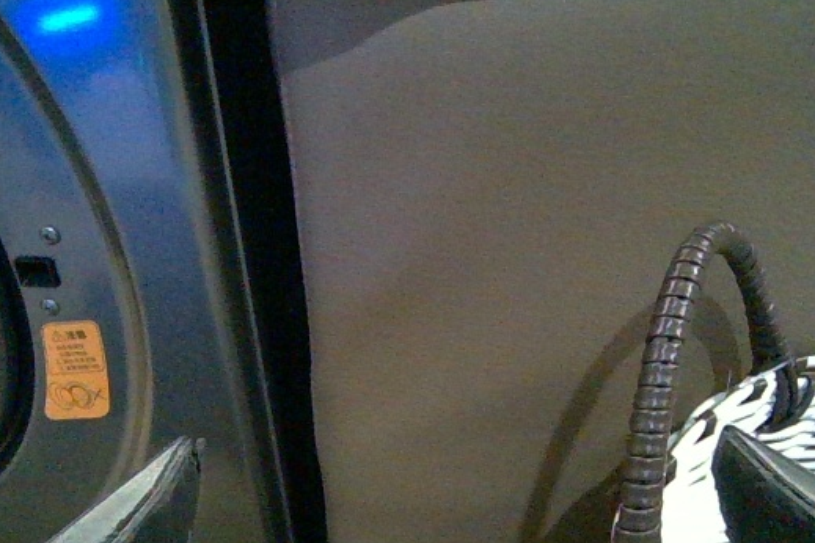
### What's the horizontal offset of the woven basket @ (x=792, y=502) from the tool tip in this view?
Something like 4.5cm to the right.

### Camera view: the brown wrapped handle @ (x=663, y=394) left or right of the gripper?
I'd say right.

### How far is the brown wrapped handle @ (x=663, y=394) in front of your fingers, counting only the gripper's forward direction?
Close to 6.2cm.

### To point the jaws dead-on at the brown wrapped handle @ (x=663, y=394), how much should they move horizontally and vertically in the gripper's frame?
Move the gripper 6.8cm to the right and 3.8cm down.

